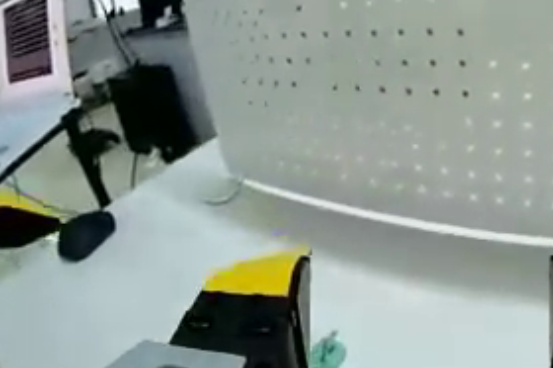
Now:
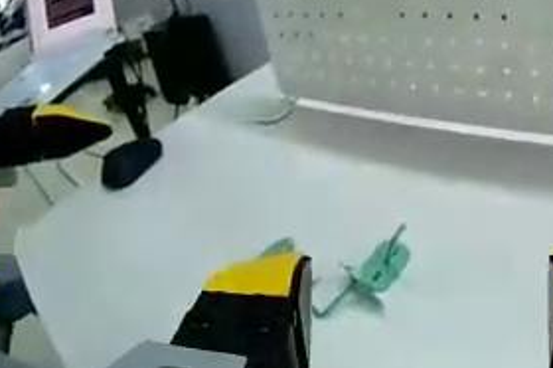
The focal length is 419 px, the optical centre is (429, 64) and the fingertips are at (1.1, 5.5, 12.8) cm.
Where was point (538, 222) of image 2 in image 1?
[484, 321]
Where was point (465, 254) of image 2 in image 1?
[405, 352]
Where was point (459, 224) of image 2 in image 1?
[401, 321]
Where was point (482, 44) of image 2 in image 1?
[434, 127]
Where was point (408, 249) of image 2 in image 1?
[345, 347]
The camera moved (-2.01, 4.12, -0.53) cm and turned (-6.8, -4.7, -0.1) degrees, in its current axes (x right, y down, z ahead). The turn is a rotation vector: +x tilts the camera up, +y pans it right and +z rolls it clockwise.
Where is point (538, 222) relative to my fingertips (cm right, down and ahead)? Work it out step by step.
In image 1: (484, 321)
Lens distortion: too large to triangulate
Estimated depth ≈ 29.9 cm
Right of the camera ≈ 8.4 cm
Down from the camera ≈ 12.1 cm
From the fingertips = (right, down, depth) − fingertips = (8.4, 12.1, 29.9) − (1.1, 5.5, 12.8) = (7.3, 6.6, 17.1) cm
Between the fingers? no
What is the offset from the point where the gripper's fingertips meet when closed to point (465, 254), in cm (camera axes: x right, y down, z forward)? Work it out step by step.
In image 1: (405, 352)
Lens distortion: too large to triangulate
Estimated depth ≈ 28.2 cm
Right of the camera ≈ 2.6 cm
Down from the camera ≈ 13.8 cm
From the fingertips = (right, down, depth) − fingertips = (2.6, 13.8, 28.2) − (1.1, 5.5, 12.8) = (1.5, 8.3, 15.4) cm
Between the fingers? no
